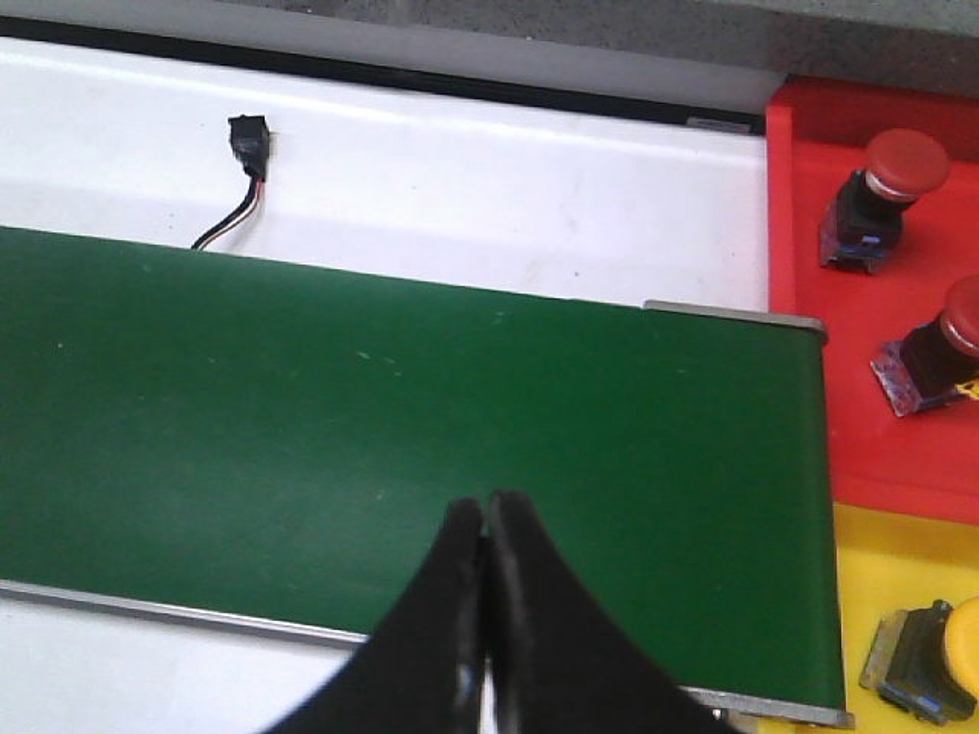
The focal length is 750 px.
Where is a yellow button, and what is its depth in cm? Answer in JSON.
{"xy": [964, 620], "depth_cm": 26.4}
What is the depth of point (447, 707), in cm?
6.3
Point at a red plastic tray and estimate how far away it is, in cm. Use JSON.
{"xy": [912, 465], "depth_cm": 36.4}
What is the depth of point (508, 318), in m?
0.32
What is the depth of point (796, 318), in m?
0.32
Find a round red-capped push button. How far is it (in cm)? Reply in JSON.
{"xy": [906, 159], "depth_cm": 35.4}
